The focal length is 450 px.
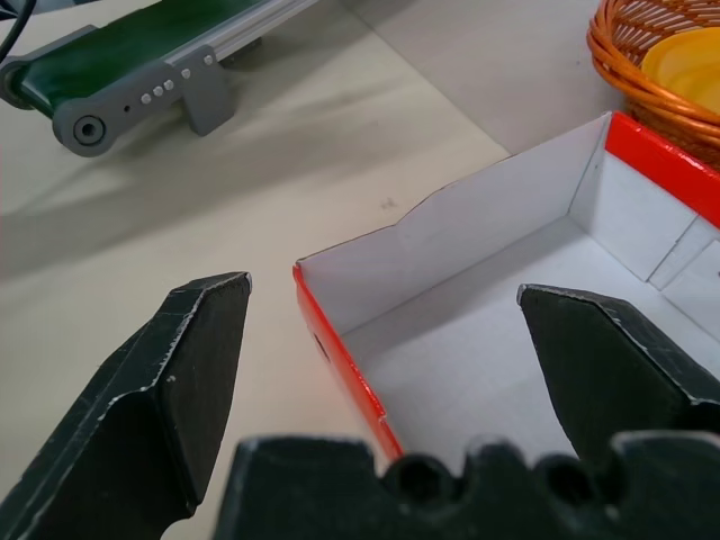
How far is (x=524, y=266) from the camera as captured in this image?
27.6 cm

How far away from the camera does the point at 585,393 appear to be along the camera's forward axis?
78 mm

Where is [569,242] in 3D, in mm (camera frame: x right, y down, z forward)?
(138, -17, 286)

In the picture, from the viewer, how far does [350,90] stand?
40.1cm

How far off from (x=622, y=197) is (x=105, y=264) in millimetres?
326

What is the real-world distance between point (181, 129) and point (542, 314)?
362 millimetres

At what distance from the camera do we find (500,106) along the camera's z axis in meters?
0.377

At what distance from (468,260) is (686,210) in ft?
0.371

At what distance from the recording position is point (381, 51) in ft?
1.442

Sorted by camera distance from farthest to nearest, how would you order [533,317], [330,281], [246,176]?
[246,176] → [330,281] → [533,317]

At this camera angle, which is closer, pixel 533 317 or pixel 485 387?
pixel 533 317

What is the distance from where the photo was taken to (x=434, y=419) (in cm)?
22.2

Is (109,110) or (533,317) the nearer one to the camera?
(533,317)

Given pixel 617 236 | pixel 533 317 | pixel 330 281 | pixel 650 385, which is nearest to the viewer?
pixel 650 385

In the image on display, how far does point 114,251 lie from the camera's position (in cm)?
29.9

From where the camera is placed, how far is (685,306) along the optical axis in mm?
246

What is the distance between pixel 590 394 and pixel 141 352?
73mm

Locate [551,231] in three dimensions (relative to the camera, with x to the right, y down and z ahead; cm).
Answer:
(12.9, -2.4, 29.1)

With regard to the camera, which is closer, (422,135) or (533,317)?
(533,317)

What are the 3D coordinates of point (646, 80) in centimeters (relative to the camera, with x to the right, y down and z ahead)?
(18.1, -11.7, 27.4)

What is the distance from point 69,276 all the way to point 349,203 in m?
0.192

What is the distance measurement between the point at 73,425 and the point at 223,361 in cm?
3.0

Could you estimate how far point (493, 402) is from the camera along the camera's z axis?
0.741ft
